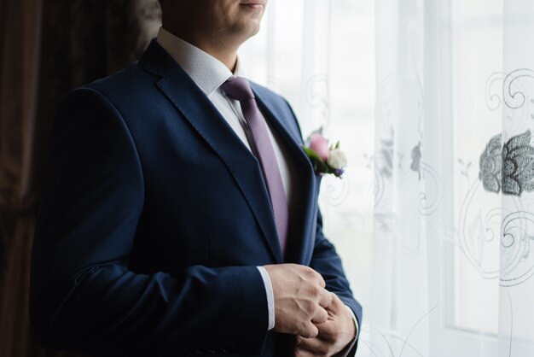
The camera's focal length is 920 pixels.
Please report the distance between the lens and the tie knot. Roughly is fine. Roughly 5 feet.
